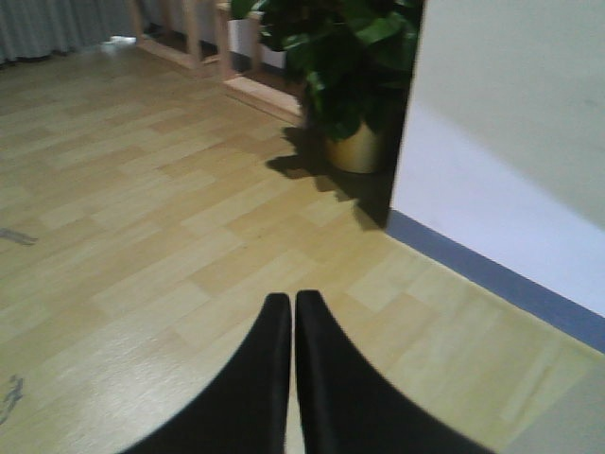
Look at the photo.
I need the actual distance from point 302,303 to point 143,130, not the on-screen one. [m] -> 2.27 m.
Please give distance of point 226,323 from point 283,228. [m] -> 0.46 m.
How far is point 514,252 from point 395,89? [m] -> 0.68 m.
